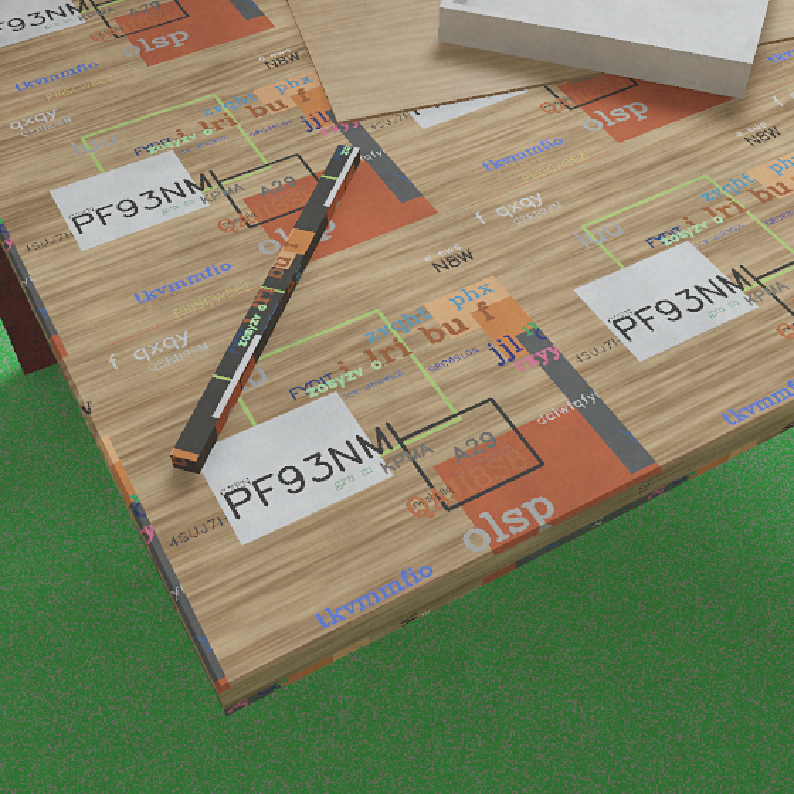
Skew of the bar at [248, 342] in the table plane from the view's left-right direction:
73°
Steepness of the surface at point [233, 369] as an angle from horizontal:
1°
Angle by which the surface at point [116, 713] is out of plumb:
90°
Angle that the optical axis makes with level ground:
51°
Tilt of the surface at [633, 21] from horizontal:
0°
